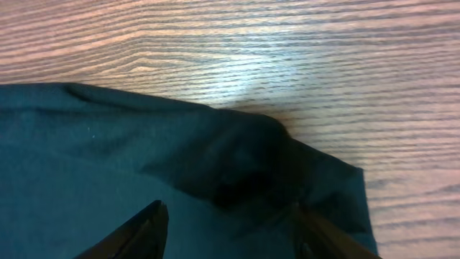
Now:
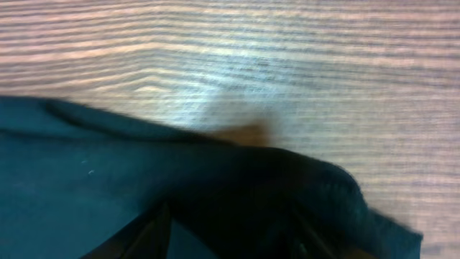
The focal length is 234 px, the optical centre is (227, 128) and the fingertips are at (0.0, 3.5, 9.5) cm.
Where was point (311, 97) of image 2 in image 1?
[269, 63]
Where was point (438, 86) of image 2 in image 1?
[379, 44]
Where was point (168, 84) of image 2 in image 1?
[155, 63]
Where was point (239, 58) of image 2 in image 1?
[208, 37]
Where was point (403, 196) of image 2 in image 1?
[351, 142]
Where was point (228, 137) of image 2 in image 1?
[204, 102]
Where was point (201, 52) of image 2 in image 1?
[178, 35]
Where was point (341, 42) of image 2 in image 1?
[291, 14]
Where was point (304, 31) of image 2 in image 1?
[259, 8]
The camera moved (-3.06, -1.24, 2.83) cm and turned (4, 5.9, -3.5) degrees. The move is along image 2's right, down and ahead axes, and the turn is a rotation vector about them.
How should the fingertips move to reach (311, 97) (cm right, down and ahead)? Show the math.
In image 1: (269, 63)
Lens distortion: small
Corrected for the turn = (269, 63) rotated by (-4, -5.9, 3.5) degrees = (247, 83)
Disparity in x = 247 - 311 = -64 px
Pixels from centre = 247 - 227 = 20 px
Depth = (focal length · move right - pixels from centre · move ahead) / disparity = (234 · (-3.06) - 20 · 2.83) / (-64) = (-716.04 - 56.6) / (-64) = -772.64 / (-64) = 12.1 cm
Right of the camera = (x - centre x) · depth / focal length = (311 - 227) · 12.1 / 234 = 4.3 cm
Down from the camera = (y - centre y) · depth / focal length = (97 - 128) · 12.1 / 234 = -1.6 cm
From the fingertips = (right, down, depth) - fingertips = (4.3, -1.6, 12.1) - (0.0, 3.5, 9.5) = (4.3, -5.1, 2.6) cm
Would closing now pinch that exact spot? no
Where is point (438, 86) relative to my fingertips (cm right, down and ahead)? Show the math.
In image 1: (379, 44)
Lens distortion: small
Corrected for the turn = (379, 44) rotated by (-4, -5.9, 3.5) degrees = (348, 74)
Disparity in x = 348 - 438 = -90 px
Pixels from centre = 348 - 227 = 121 px
Depth = (focal length · move right - pixels from centre · move ahead) / disparity = (234 · (-3.06) - 121 · 2.83) / (-90) = (-716.04 - 342.43) / (-90) = -1058.47 / (-90) = 11.8 cm
Right of the camera ≈ 10.8 cm
Down from the camera ≈ -2.1 cm
From the fingertips = (right, down, depth) - fingertips = (10.8, -2.1, 11.8) - (0.0, 3.5, 9.5) = (10.8, -5.6, 2.3) cm
Would closing now pinch that exact spot? no
